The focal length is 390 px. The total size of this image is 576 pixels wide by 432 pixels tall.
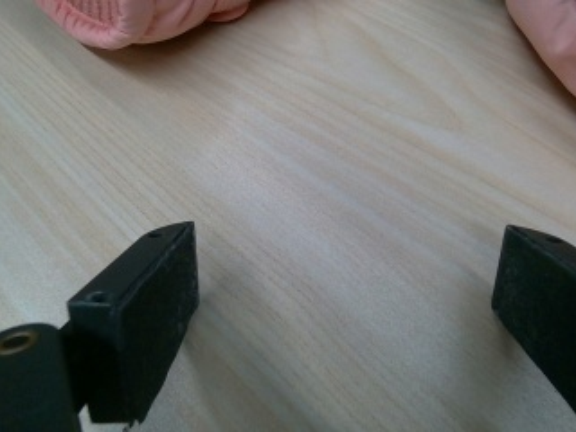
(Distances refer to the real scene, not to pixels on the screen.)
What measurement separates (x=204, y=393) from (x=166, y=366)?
0.025 meters

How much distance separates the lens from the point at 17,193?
124 mm

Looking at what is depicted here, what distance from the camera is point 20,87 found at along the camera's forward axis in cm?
14.7

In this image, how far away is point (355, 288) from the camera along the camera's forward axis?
0.105 metres

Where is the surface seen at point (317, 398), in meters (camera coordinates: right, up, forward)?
(0.007, -0.043, 0.092)

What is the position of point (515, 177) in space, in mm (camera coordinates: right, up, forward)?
(72, 12, 120)

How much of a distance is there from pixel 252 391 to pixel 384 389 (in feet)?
0.103

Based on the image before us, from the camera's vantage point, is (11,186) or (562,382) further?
(11,186)

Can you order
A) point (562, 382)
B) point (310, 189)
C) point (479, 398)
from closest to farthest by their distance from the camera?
1. point (562, 382)
2. point (479, 398)
3. point (310, 189)

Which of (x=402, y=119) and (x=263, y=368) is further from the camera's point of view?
(x=402, y=119)

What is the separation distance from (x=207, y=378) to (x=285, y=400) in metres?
0.020

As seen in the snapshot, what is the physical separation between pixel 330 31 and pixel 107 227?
0.112m

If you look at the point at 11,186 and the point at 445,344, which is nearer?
the point at 445,344

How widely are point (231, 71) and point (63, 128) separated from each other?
6.1cm

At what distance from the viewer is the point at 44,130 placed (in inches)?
5.37

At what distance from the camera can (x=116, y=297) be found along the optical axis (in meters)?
0.059

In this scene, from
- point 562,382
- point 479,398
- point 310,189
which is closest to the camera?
point 562,382

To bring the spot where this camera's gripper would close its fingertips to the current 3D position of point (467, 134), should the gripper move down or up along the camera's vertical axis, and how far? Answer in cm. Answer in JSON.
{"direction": "up", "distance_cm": 3.4}

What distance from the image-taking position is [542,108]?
13.3cm

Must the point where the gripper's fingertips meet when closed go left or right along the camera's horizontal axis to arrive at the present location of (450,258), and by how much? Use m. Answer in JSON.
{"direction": "right", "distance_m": 0.031}

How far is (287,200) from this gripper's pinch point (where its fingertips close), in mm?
20

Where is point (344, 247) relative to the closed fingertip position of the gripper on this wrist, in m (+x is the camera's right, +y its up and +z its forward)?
(0.002, -0.003, -0.001)

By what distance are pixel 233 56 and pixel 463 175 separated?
96 mm

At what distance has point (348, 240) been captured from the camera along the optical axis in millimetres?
112

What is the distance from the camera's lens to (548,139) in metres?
0.127

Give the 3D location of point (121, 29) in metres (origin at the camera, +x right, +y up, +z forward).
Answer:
(-0.050, 0.057, 0.121)

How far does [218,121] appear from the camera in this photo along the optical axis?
0.444 ft
